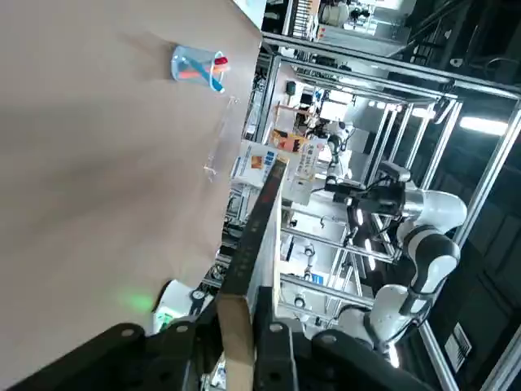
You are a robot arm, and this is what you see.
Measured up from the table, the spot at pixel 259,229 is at 351 mm.
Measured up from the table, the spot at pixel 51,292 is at 0 mm.
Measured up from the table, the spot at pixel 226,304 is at 352 mm.
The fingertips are 355 mm off the table.
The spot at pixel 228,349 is 356 mm above the table.
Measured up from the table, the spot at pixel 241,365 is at 362 mm.
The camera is 367 mm above the table.
